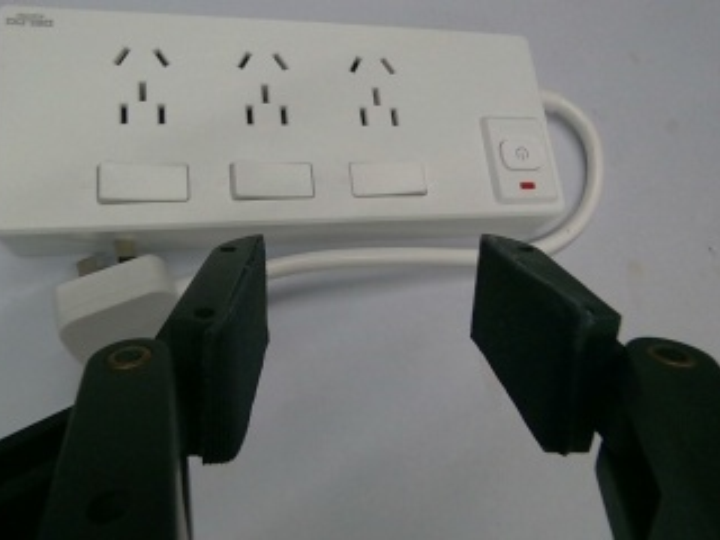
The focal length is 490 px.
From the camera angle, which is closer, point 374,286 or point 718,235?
point 374,286

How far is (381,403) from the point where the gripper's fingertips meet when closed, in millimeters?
86

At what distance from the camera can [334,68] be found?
189mm

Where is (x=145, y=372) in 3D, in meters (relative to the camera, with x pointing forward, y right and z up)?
(0.069, -0.031, -0.015)

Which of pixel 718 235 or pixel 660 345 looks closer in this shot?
pixel 660 345

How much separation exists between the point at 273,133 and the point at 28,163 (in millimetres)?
82

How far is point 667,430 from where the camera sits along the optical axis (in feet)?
0.20

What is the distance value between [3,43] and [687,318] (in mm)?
298

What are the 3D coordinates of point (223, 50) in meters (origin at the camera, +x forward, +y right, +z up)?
(0.181, -0.051, 0.083)

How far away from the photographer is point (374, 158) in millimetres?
184

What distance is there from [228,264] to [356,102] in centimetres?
11.6

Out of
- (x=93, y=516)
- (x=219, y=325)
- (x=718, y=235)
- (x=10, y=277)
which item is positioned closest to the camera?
(x=93, y=516)

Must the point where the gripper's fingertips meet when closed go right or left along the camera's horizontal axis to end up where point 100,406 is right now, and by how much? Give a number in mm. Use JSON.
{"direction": "left", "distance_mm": 40}

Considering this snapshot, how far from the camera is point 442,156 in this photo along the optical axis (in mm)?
191

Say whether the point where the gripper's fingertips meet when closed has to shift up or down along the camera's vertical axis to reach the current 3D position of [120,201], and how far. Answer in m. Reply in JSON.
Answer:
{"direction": "up", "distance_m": 0.029}

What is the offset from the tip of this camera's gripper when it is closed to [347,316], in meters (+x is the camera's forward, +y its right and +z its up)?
(0.078, -0.010, -0.012)

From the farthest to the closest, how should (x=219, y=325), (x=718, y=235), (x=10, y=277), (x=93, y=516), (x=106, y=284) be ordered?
(x=718, y=235), (x=10, y=277), (x=106, y=284), (x=219, y=325), (x=93, y=516)

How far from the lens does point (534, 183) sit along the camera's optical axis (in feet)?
0.64

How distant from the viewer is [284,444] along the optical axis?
0.17 metres

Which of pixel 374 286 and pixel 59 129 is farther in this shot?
pixel 374 286

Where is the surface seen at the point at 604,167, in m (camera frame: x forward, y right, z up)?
(0.231, 0.113, 0.048)

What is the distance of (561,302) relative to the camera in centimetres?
8.3

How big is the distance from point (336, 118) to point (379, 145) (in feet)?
0.06

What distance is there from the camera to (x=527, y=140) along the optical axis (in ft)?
0.65

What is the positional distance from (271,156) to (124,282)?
0.219 feet

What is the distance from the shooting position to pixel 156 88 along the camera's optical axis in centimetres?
17.0

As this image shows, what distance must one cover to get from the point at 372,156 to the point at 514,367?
4.34 inches
